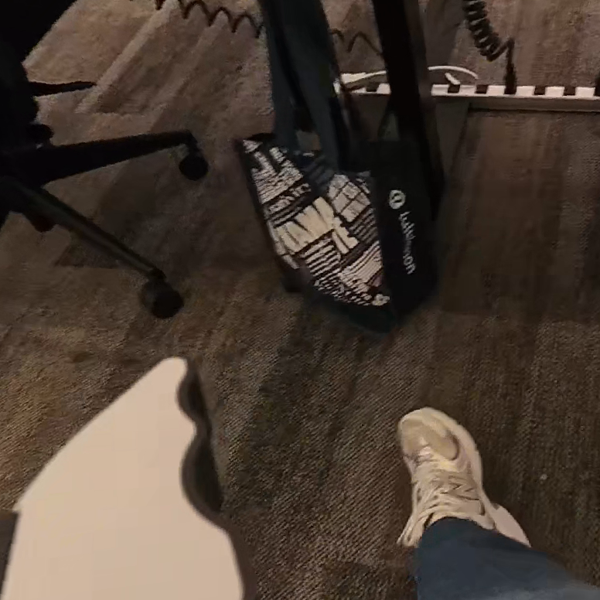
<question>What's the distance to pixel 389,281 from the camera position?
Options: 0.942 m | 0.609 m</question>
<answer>0.942 m</answer>
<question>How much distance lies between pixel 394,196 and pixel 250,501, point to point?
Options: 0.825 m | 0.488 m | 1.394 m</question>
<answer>0.488 m</answer>
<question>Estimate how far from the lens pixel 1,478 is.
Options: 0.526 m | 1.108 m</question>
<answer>1.108 m</answer>
